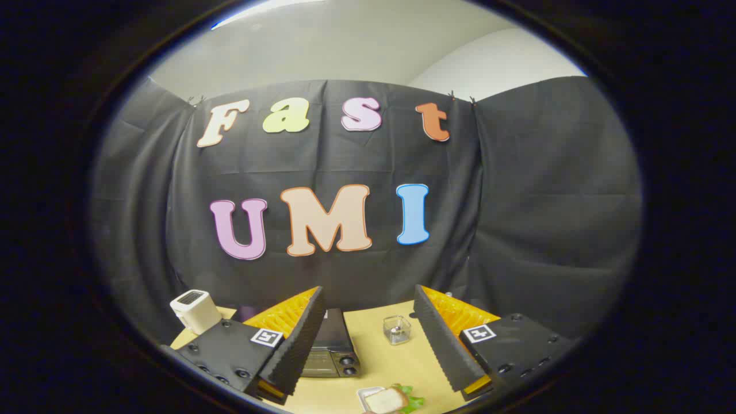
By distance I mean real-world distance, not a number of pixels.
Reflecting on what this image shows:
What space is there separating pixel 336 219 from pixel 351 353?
57.5 centimetres

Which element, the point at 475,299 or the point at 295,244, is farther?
the point at 475,299

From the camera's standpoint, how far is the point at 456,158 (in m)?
0.93

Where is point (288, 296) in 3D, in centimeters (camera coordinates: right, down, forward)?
(-38.3, 43.3, 72.6)

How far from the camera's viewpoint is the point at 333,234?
2.501 feet

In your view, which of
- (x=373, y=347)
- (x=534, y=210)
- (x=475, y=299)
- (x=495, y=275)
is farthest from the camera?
(x=475, y=299)

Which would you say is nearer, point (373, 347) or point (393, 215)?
point (373, 347)

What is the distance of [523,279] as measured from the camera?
24.67 inches

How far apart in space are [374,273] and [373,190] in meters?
0.43

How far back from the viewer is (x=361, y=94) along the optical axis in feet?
2.63

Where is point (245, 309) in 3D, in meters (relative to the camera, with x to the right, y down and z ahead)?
(-0.442, 0.378, 0.463)

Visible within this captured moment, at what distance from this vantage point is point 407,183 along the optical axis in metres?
0.85

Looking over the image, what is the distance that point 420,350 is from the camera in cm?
46.2

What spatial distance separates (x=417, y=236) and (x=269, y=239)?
0.66 metres

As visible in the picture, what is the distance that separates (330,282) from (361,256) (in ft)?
0.62

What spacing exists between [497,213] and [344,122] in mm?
935

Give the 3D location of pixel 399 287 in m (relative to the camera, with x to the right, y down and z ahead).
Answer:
(0.130, 0.404, 0.847)

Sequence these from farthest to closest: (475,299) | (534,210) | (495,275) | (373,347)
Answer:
(475,299), (495,275), (534,210), (373,347)

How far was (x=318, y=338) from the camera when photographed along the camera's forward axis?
0.34 m

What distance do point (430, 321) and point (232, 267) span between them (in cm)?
91.2

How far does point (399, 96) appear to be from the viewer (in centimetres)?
85.2

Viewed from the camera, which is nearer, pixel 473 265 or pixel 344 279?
pixel 344 279

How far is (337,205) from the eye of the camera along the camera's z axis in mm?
764
